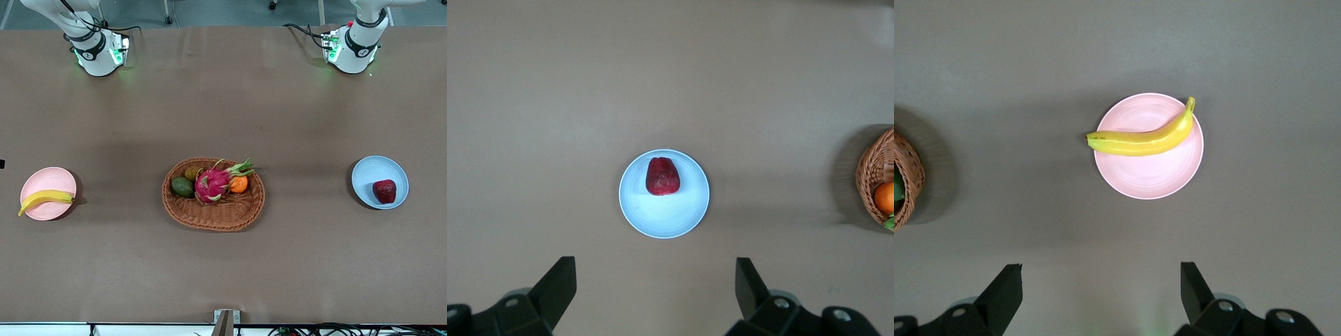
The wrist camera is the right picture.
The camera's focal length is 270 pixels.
Query: Give me the depth of the surface at (1289, 189).
Result: 53.7 cm
Query: So is the plate at (1149, 179) further from the camera than 29 cm, would you say? (yes/no)
Result: yes
Query: i need the depth for the banana at (1145, 139)
Result: 46.7 cm
Query: What is the distance between the plate at (1149, 179) and the banana at (1145, 139), measured point to point?
Result: 9.0 cm
Query: The surface at (1123, 45): how much farther than the surface at (1196, 292)?
Result: 34.1 cm
